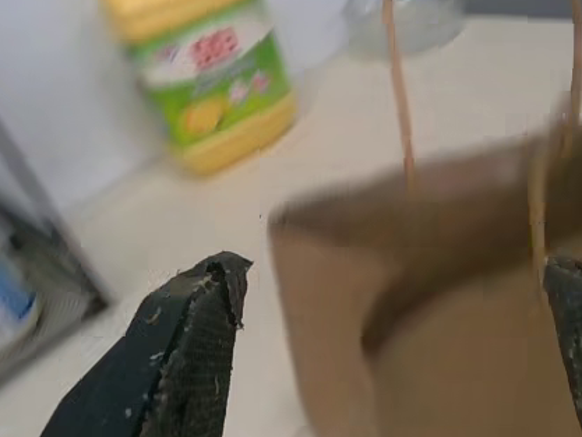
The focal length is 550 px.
Need to know the nearer one: point [567, 291] or point [355, 50].
point [567, 291]
What's the straight distance from point [203, 310] over to point [183, 372]? (in m) Roughly is fine. Leave out the unit.
0.01
I want to know how far point [148, 28] is from point [355, 50]. (in m) Roughly is fine. Leave out the unit.
0.34
What's the 3D distance point [567, 291] to point [187, 73]? (in m) Roughly is fine. Leave out the unit.
0.48
What's the camera's distance to point [183, 372]? (in m) Roughly is fine. Leave out the unit.
0.07
How much more distant than point [203, 310] is point [62, 275]? (in m) Roughly is fine. Leave out the unit.
0.41
Depth reading at point [187, 73]? (in m) Roughly is fine. Leave out the unit.
0.52
